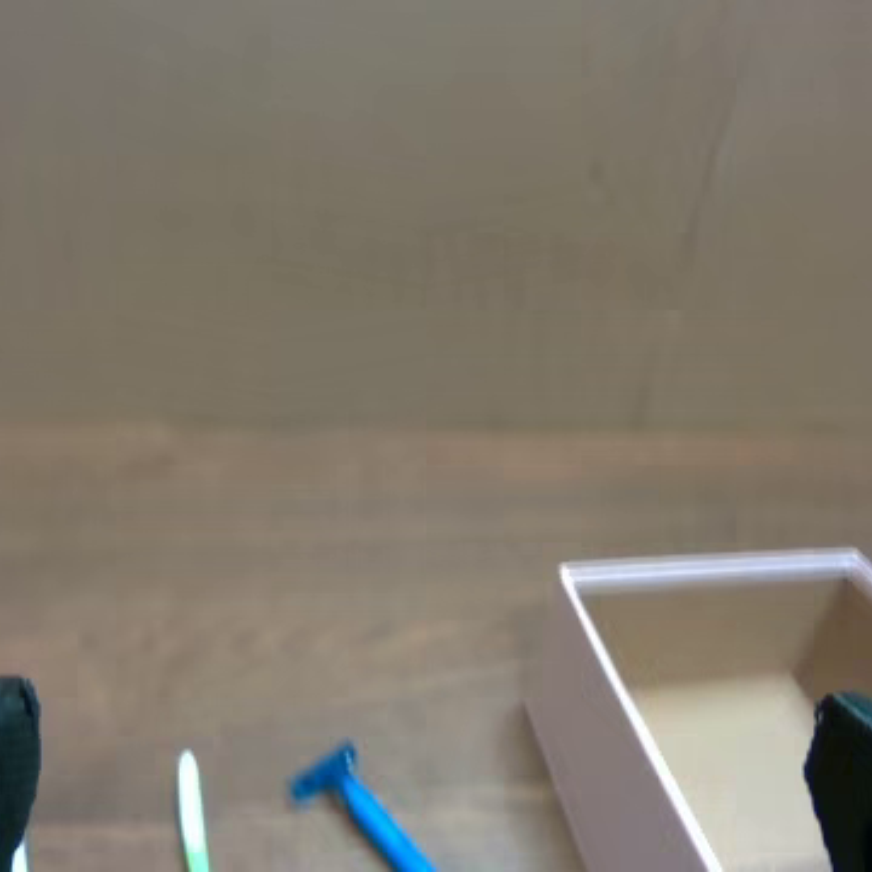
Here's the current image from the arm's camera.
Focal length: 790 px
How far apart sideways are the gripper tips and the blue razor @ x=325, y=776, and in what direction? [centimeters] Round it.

5cm to the left

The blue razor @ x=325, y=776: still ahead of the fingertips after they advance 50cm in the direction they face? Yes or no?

no

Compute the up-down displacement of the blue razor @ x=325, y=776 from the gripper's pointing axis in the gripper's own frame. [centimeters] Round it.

25cm down

